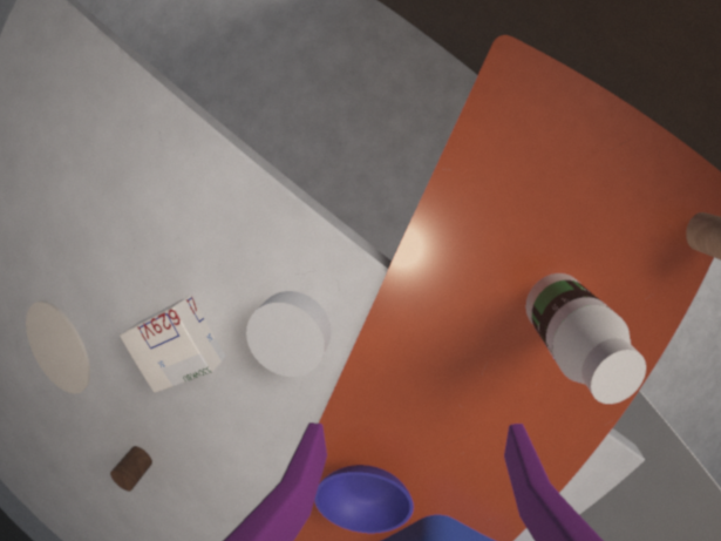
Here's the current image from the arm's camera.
The bottle at x=585, y=338 within 160 millimetres of the fingers' ends? Reply YES or NO.
=> YES
What is the lateral distance, with direction, from the gripper tips to the box at x=174, y=345 in millimetres? No need to be exact. Write numbers in words.
=> one hundred seventy-six millimetres left
What is the vertical displacement of the cylinder at x=131, y=468 from the gripper axis in the gripper frame in millimetres? No need to be exact. Write numbers in words.
=> one hundred eighty-eight millimetres down
Break down the path from the hand to the bowl at x=364, y=499 into its three gripper-frame parts. Measure in millimetres. No need to be exact. Write numbers in words.
=> forty-four millimetres left, one hundred ninety-six millimetres down, one hundred forty-two millimetres forward
What is the fingertip distance to the cap at x=288, y=333 in millimetres? No need to be exact. Write numbers in words.
=> one hundred fifty-three millimetres
